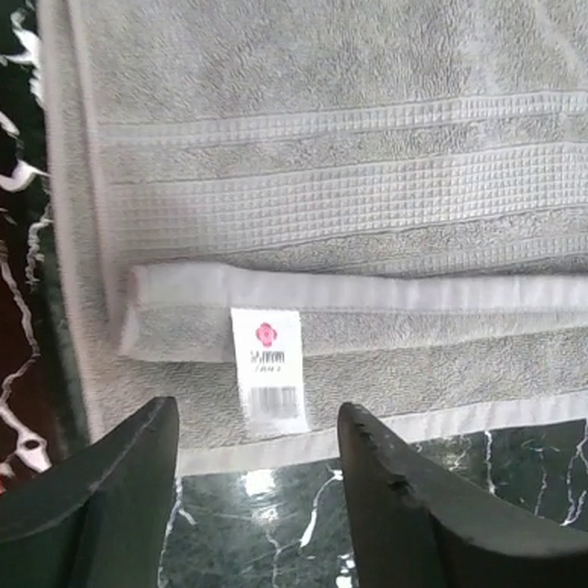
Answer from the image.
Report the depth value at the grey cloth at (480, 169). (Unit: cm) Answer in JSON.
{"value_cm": 26.6}
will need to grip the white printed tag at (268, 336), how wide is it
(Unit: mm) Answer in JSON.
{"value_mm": 29}
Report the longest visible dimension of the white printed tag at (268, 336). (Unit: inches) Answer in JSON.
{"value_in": 2.2}
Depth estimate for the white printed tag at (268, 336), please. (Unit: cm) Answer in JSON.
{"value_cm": 26.0}
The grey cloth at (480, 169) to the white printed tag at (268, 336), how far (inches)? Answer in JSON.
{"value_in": 4.8}
